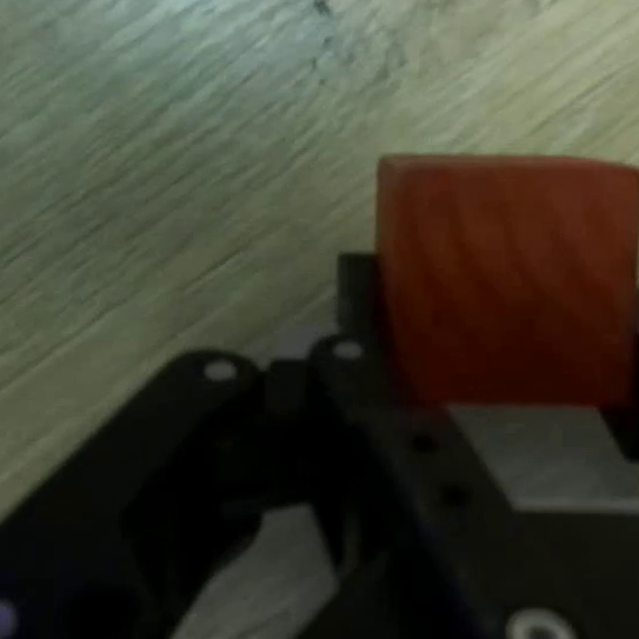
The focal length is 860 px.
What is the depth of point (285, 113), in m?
0.169
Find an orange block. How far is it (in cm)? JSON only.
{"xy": [511, 278], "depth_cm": 13.7}
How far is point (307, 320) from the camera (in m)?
0.175
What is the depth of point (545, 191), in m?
0.135
